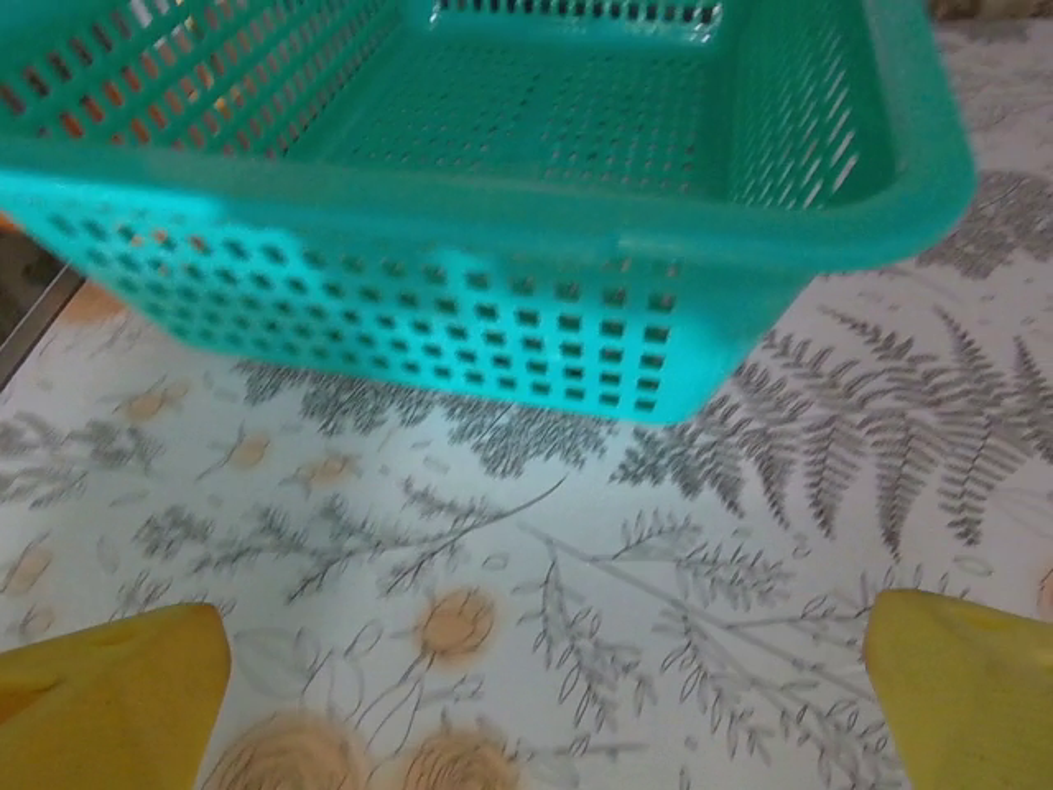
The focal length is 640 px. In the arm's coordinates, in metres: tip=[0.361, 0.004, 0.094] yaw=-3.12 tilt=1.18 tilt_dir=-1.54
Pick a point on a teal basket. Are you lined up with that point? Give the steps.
Teal basket: at (496, 315)
Spot straight below the gripper: (553, 756)
Offset right in the picture ≈ -0.011 m
Offset up in the picture ≈ 0.089 m
Picture right, in the arm's axes = (cos(yaw), sin(yaw)) = (cos(-3.12), sin(-3.12)) = (-1.000, -0.022)
Picture up, in the arm's axes = (-sin(yaw), cos(yaw)) = (0.022, -1.000)
Move = offset right * picture right + offset up * picture up = -0.011 * (-1.000, -0.022) + 0.089 * (0.022, -1.000) = (0.013, -0.089) m
Goal = tip + move = (0.361, 0.004) + (0.013, -0.089) = (0.374, -0.085) m
Length of the move = sqrt(0.013^2 + (-0.089)^2) = 0.090 m
Lined up (within 0.02 m)? 0.090 >= 0.02, so no
